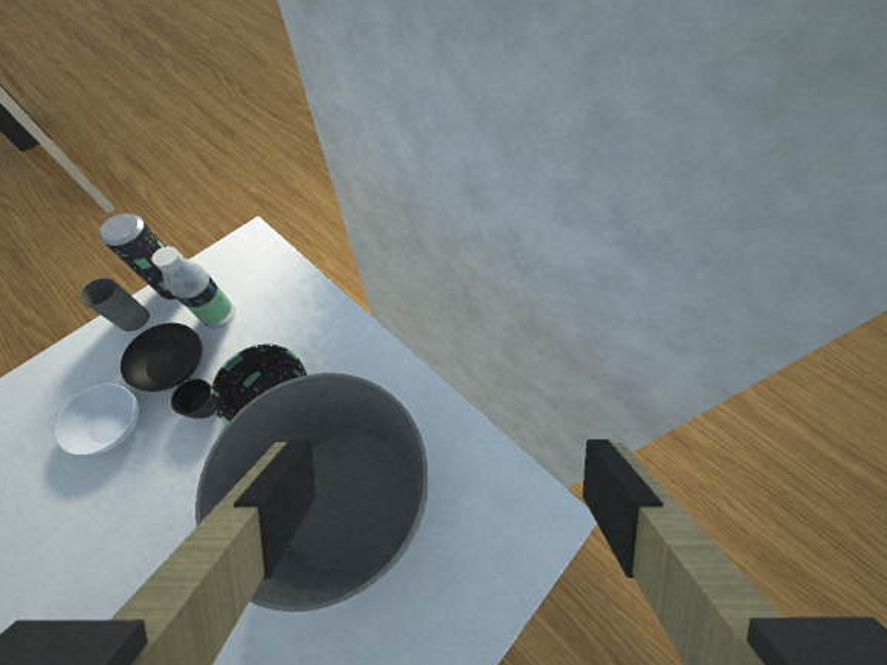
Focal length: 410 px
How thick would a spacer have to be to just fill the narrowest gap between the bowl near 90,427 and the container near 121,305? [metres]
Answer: 0.095
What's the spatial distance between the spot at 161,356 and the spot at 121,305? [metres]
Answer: 0.084
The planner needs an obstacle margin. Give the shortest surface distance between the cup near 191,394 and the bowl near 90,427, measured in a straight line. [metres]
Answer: 0.048
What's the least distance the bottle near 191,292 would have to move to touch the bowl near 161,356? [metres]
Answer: 0.017
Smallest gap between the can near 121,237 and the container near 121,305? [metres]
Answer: 0.026
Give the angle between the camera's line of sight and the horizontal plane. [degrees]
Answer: 61
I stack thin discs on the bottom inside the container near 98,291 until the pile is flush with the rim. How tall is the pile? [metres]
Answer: 0.071
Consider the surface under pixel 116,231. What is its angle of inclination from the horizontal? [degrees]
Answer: 1
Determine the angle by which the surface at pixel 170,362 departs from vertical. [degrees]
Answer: 90
